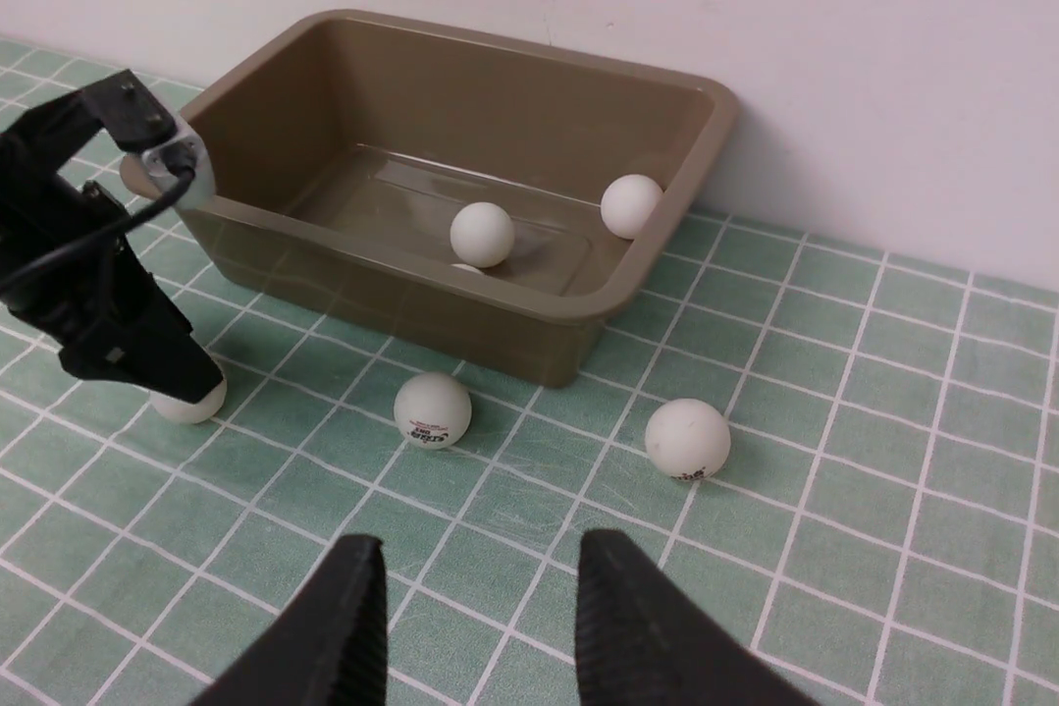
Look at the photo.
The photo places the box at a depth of 64.5 centimeters.
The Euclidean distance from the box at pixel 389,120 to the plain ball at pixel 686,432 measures 34.3 centimeters.
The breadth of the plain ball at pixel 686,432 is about 4.0 centimeters.
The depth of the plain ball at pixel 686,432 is 42.4 centimeters.
